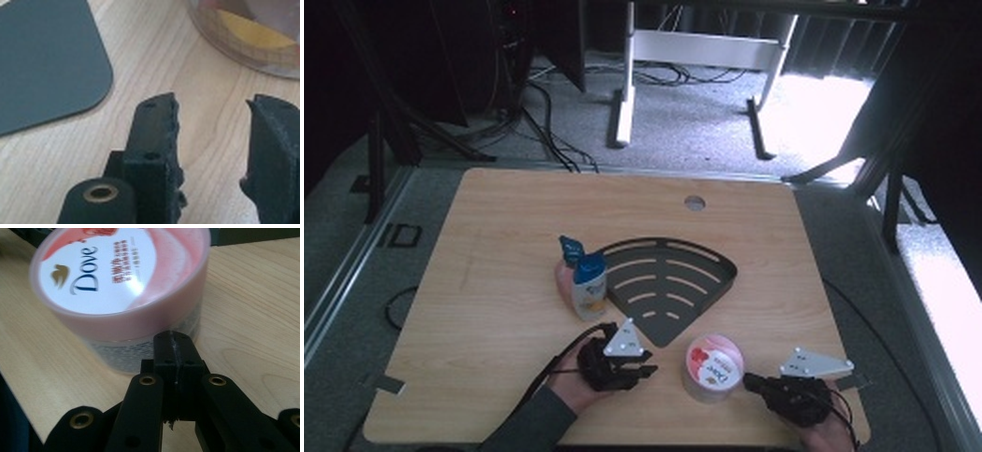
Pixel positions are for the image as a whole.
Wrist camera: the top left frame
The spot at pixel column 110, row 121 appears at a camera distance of 0.153m.
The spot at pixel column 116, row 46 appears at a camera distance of 0.172m.
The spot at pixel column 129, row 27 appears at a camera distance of 0.177m.
